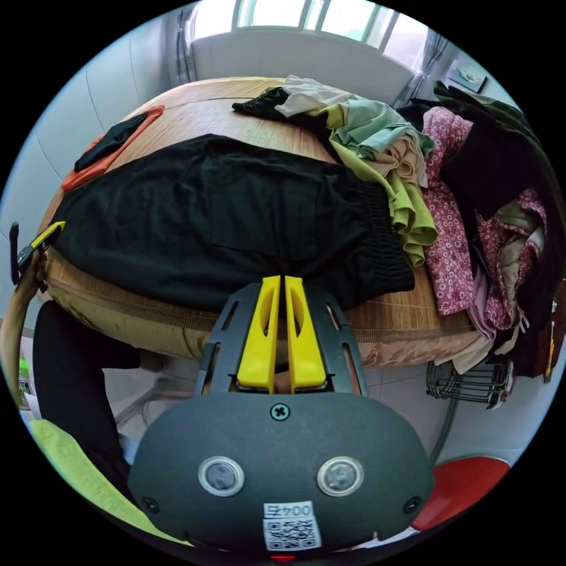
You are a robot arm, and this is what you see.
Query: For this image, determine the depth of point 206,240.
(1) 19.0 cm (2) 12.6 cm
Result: (1) 19.0 cm
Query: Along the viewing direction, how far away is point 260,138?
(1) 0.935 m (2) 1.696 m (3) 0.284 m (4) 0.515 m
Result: (3) 0.284 m
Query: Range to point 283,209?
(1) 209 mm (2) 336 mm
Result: (1) 209 mm
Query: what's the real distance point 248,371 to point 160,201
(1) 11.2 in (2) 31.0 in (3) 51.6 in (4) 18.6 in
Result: (1) 11.2 in
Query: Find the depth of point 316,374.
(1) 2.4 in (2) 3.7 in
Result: (1) 2.4 in
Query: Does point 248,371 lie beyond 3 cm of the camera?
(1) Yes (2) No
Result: (1) Yes
